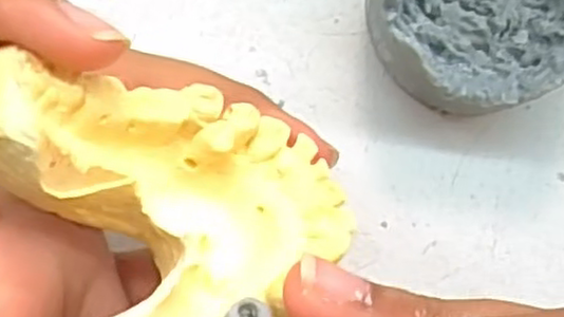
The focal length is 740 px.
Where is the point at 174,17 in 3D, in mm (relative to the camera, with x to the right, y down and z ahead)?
(-25, -33, 176)

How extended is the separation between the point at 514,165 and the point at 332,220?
0.231 ft

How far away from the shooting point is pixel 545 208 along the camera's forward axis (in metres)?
0.180

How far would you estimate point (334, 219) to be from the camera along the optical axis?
0.131 metres

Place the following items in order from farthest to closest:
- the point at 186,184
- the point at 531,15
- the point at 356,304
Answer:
the point at 531,15 > the point at 186,184 > the point at 356,304

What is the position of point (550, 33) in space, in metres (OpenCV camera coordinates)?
(0.061, -0.029, 0.164)

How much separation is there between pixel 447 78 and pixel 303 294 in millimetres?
81

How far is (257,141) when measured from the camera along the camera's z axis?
5.37 inches

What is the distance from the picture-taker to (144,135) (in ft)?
0.410

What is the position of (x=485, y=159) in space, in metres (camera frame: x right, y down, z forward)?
(0.050, 0.000, 0.180)

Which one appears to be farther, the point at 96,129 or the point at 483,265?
the point at 483,265

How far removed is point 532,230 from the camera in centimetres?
18.0

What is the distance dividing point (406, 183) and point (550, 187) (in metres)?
0.037

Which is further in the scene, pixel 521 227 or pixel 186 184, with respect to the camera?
pixel 521 227

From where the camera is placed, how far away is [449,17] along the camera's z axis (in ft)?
0.556

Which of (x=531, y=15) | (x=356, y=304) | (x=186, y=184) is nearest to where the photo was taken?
(x=356, y=304)

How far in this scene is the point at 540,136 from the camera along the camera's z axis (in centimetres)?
18.0

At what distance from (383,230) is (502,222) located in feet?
0.097

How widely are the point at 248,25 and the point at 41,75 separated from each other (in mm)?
74

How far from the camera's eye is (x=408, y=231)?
0.179 meters

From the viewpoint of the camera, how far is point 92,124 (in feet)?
0.384

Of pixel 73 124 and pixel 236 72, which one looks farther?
pixel 236 72

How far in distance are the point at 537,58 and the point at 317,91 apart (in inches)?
2.05
